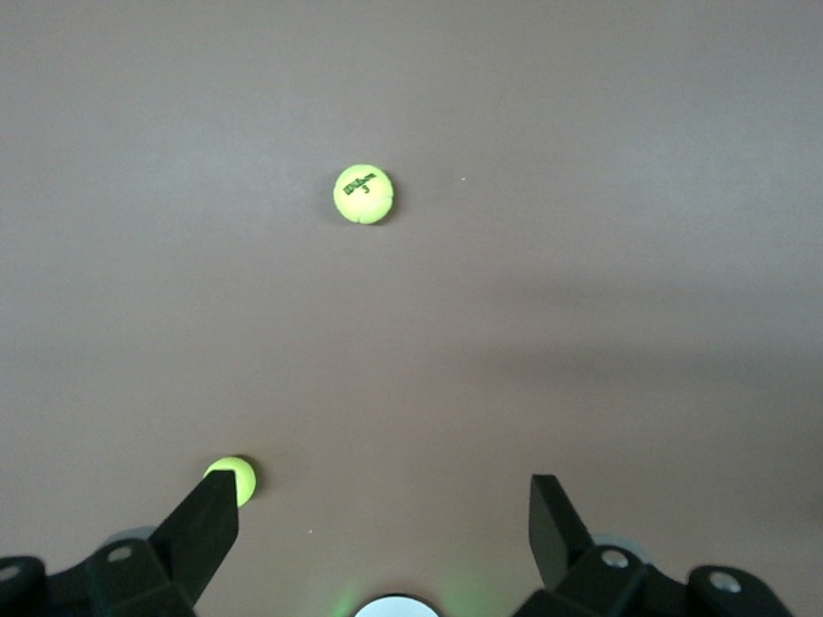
The ball at <364, 192> is roughly 6.8 centimeters across.
The depth at the ball at <364, 192> is 56.3 centimeters.
